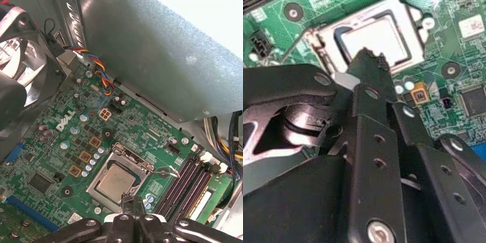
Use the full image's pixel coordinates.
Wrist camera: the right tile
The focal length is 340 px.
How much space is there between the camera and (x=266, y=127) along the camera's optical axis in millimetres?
108

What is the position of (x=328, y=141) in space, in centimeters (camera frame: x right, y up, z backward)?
(-1.2, -0.7, -11.3)

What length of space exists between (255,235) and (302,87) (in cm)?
5.4

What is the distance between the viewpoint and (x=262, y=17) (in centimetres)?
20.0

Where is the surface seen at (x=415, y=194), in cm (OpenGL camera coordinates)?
(1.3, -1.9, -9.3)

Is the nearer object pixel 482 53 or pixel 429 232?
pixel 429 232

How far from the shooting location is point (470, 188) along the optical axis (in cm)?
11.3

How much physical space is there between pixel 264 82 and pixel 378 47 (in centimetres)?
11.7

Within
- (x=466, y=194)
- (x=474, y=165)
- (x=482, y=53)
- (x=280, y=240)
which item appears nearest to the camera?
(x=280, y=240)

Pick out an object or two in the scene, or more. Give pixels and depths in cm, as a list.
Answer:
- green motherboard (454,19): 19.6 cm
- cpu (376,38): 19.9 cm

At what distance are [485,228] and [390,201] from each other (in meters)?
0.03

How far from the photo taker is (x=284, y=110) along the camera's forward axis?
0.360 ft

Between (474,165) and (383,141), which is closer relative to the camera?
(383,141)

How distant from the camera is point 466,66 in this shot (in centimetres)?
21.4

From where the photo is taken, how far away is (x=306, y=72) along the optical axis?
0.11 metres

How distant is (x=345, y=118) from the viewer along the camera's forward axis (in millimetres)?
113

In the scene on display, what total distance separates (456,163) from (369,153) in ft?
0.14

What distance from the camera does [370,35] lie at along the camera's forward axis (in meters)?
0.20
